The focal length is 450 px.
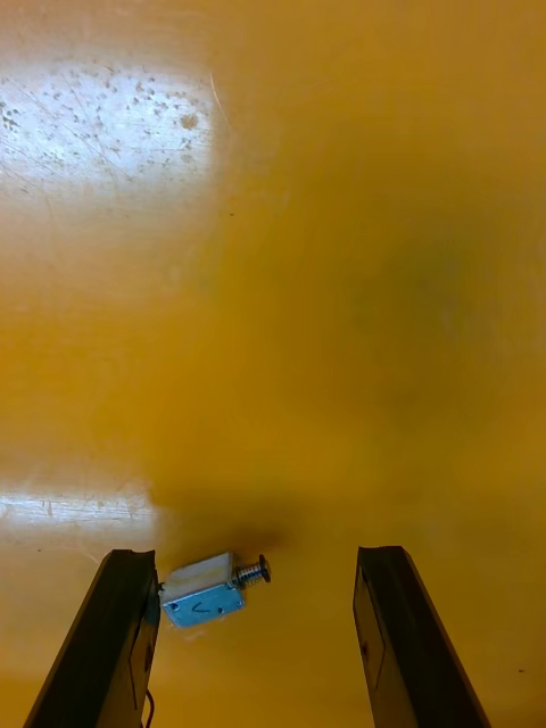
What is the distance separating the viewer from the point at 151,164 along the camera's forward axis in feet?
0.310

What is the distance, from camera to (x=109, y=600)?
8.6 cm

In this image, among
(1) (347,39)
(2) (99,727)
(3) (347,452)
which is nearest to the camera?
(2) (99,727)

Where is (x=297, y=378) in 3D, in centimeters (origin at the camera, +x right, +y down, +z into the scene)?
(0.9, 0.6, 10.8)

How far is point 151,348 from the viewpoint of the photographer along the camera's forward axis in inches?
4.17

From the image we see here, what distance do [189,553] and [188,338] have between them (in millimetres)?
61

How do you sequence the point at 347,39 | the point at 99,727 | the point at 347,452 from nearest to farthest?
the point at 99,727
the point at 347,39
the point at 347,452

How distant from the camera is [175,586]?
119mm

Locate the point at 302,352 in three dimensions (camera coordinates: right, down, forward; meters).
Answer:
(0.009, 0.000, 0.107)

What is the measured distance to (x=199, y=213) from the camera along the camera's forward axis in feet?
0.320

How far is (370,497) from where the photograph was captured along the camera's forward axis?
11.8 centimetres

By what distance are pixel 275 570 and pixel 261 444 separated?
0.040 metres

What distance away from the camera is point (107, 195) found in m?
0.096

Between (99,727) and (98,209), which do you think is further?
(98,209)

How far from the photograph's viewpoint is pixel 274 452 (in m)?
0.114

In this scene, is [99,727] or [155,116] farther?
[155,116]

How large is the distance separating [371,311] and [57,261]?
0.072 meters

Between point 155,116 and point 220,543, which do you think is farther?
point 220,543

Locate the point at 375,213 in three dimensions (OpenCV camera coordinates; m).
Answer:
(0.025, -0.031, 0.098)

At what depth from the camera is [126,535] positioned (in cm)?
12.1

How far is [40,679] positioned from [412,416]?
138mm

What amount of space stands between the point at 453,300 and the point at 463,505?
0.184 feet
